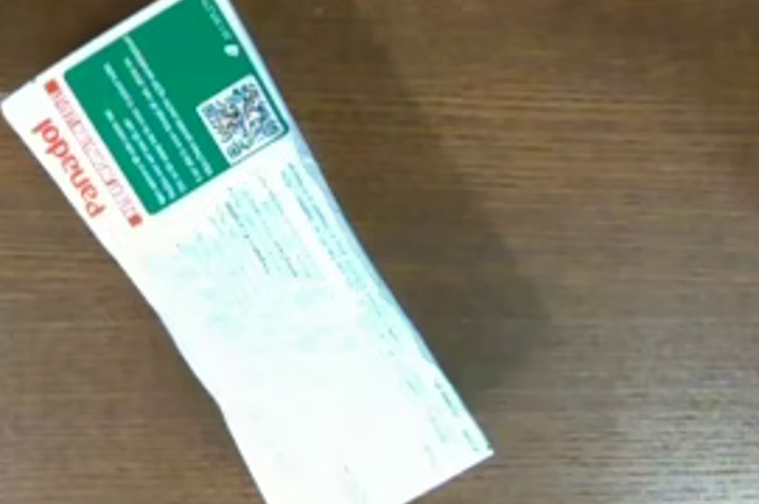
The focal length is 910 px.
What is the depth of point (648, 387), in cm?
23.4
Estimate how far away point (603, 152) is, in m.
0.219
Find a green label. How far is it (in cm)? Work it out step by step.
Position in the image: (166, 102)
Opposite edges: (134, 28), (223, 170)
Apparent span = √((223 - 134)² + (170 - 28)²) = 168 px
Physical span ≈ 3.3 cm
Depth = focal length × physical span / apparent span = 910 × 3.3 / 168 = 17.9 cm
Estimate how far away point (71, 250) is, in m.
0.218
